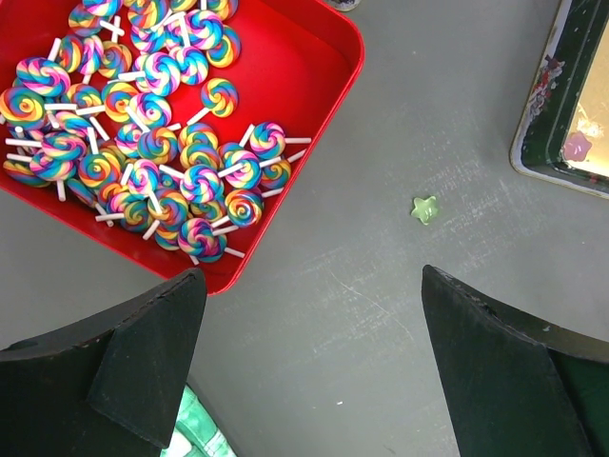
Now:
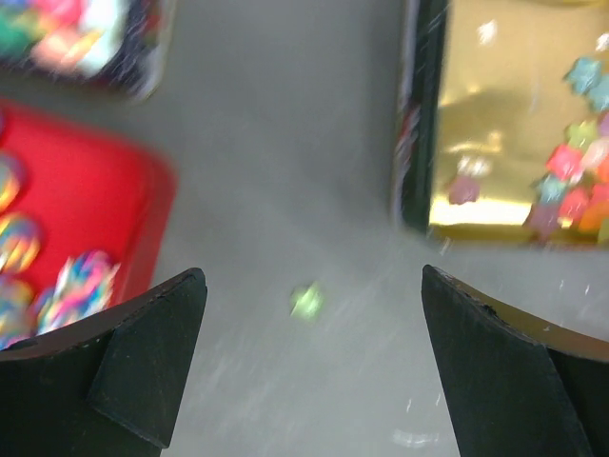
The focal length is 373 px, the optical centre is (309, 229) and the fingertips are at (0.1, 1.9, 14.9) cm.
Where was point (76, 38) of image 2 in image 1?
out of view
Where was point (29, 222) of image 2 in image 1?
[232, 86]
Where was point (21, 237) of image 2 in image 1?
[225, 94]
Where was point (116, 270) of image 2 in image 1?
[287, 142]
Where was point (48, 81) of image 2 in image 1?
out of view
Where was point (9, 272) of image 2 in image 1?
[213, 116]
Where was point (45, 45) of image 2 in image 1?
out of view
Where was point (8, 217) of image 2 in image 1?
[218, 78]
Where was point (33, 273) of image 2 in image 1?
[223, 127]
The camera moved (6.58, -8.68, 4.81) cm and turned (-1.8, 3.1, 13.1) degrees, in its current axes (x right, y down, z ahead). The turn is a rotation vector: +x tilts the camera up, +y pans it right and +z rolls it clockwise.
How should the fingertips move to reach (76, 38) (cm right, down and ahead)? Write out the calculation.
Same point in image 1: out of view, so can't triangulate
Estimated depth ~ 18.3 cm
Right of the camera ~ -11.6 cm
Down from the camera ~ -9.5 cm
From the fingertips = (right, down, depth) - fingertips = (-11.6, -9.5, 18.3) - (0.1, 1.9, 14.9) = (-11.7, -11.4, 3.4) cm
Between the fingers? no
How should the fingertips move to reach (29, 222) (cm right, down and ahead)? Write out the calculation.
Same point in image 1: (232, 86)
Lens distortion: small
Without the rotation = (232, 86) rotated by (1.8, -3.1, -13.1) degrees = (177, 94)
Shift in x = 177 - 29 = 148 px
Pixels from centre = 177 - 309 = -132 px
Depth = (focal length * move right - pixels from centre * move ahead) / shift = (373 * 6.58 - (-132) * 4.81) / 148 = (2454.34 - (-634.92)) / 148 = 3089.26 / 148 = 20.9 cm
Right of the camera ~ -15.9 cm
Down from the camera ~ -0.4 cm
From the fingertips = (right, down, depth) - fingertips = (-15.9, -0.4, 20.9) - (0.1, 1.9, 14.9) = (-16.0, -2.3, 6.0) cm
Between the fingers? no
